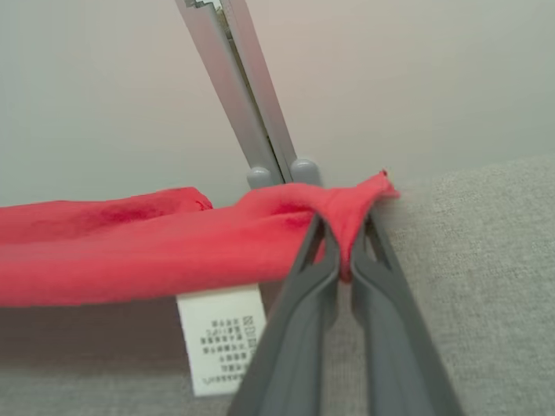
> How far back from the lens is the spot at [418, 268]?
0.184 m
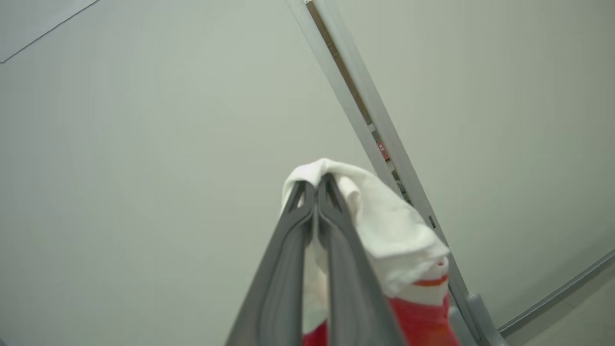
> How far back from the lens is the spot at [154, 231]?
0.501 m
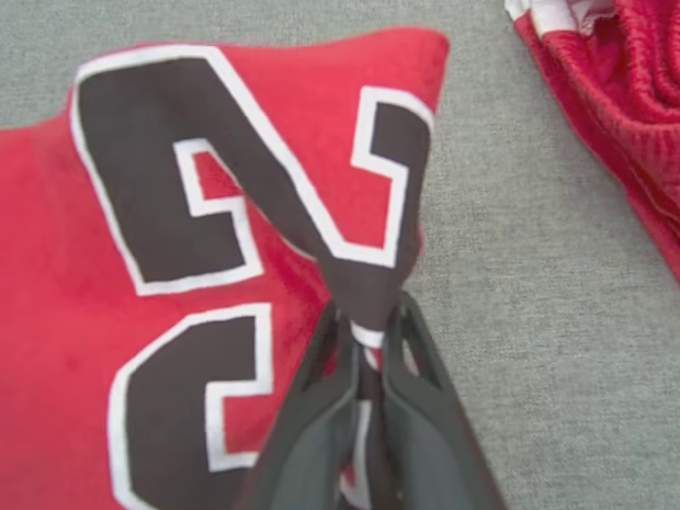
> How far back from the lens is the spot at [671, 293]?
0.166 m
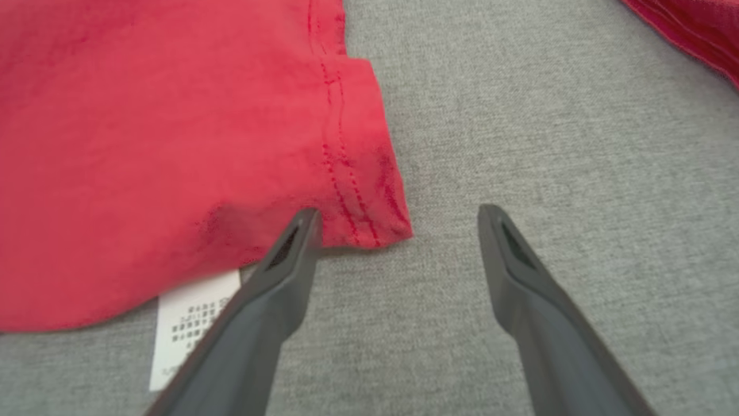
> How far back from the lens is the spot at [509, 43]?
0.164 m
